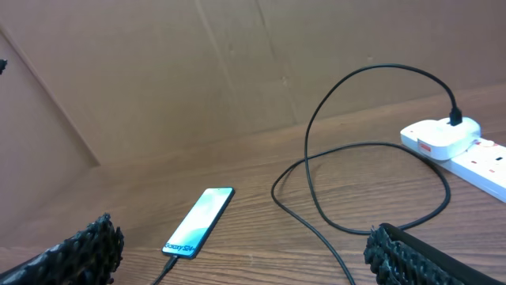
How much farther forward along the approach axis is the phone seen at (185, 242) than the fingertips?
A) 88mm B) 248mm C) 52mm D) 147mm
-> B)
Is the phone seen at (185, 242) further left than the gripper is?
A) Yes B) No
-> A)
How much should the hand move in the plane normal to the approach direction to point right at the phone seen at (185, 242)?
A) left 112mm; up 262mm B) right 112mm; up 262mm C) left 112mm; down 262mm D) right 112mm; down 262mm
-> C)
